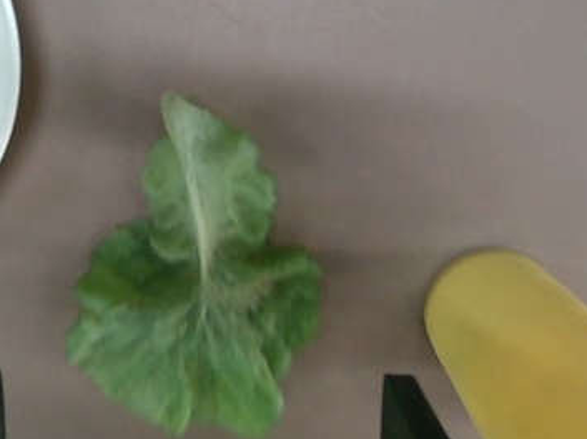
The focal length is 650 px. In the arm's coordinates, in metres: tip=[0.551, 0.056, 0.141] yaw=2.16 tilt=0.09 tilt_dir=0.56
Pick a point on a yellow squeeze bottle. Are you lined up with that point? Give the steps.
Yellow squeeze bottle: at (571, 396)
Going straight down, the gripper lands at: (215, 231)
Offset right in the image ≈ 0.117 m
Offset up in the image ≈ -0.028 m
Image right, in the arm's axes = (cos(yaw), sin(yaw)) = (cos(2.16), sin(2.16)) = (-0.556, 0.831)
Image up, in the arm's axes = (-sin(yaw), cos(yaw)) = (-0.831, -0.556)
Move = offset right × image right + offset up × image up = 0.117 × (-0.556, 0.831) + (-0.028) × (-0.831, -0.556) = (-0.042, 0.113) m
New position = tip + move = (0.551, 0.056) + (-0.042, 0.113) = (0.509, 0.169) m
Distance to move = √((-0.042)² + 0.113²) = 0.121 m
Lined up (within 0.02 m)? 0.121 ≥ 0.02, so no
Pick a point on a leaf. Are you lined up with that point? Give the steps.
Leaf: at (198, 278)
Going straight down, the gripper lands at: (215, 231)
Offset right in the image ≈ -0.008 m
Offset up in the image ≈ -0.025 m
Image right, in the arm's axes = (cos(yaw), sin(yaw)) = (cos(2.16), sin(2.16)) = (-0.556, 0.831)
Image up, in the arm's axes = (-sin(yaw), cos(yaw)) = (-0.831, -0.556)
Move = offset right × image right + offset up × image up = -0.008 × (-0.556, 0.831) + (-0.025) × (-0.831, -0.556) = (0.025, 0.007) m
New position = tip + move = (0.551, 0.056) + (0.025, 0.007) = (0.576, 0.063) m
Distance to move = √(0.025² + 0.007²) = 0.026 m
Lined up (within 0.02 m)? 0.026 ≥ 0.02, so no
